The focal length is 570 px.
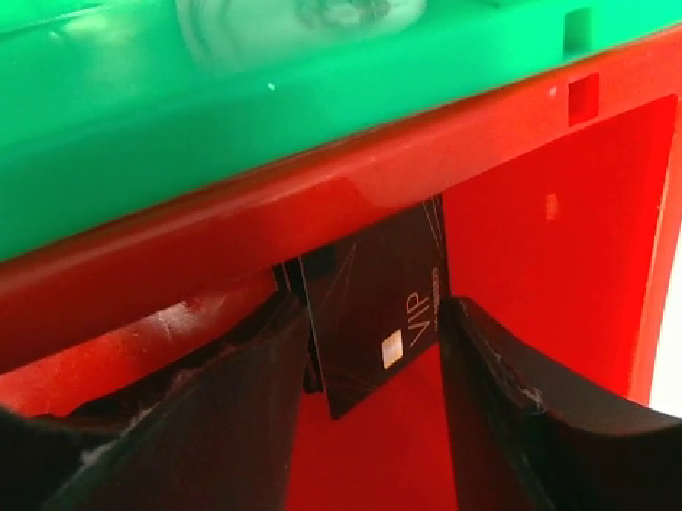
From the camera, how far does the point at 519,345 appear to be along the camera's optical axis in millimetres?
99

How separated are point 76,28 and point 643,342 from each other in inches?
5.29

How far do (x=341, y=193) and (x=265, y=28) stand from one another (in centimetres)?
2.8

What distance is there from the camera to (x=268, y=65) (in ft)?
0.202

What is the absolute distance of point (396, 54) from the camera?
0.066 m

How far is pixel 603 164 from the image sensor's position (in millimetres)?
112

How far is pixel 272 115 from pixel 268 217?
0.038 feet

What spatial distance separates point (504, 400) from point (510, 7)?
0.053 meters

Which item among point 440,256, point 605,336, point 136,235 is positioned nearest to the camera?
point 136,235

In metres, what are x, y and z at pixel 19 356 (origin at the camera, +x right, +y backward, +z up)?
(-0.032, -0.059, -0.010)

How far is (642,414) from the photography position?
0.066 m

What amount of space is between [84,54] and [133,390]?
0.048 m

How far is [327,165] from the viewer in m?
0.067

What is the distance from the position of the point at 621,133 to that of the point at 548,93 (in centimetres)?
3.7

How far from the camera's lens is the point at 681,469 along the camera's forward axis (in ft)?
0.126

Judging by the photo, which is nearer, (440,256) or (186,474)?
(186,474)

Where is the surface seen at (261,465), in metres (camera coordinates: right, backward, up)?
(-0.014, -0.102, -0.036)

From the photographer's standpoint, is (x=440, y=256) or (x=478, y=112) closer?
(x=478, y=112)

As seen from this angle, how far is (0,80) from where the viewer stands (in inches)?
2.97

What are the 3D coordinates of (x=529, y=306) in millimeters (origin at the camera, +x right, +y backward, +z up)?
(52, -155, -14)

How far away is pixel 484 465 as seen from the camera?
9.2 centimetres

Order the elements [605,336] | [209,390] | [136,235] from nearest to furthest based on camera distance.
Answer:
[136,235] → [209,390] → [605,336]

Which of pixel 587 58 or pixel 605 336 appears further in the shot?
pixel 605 336
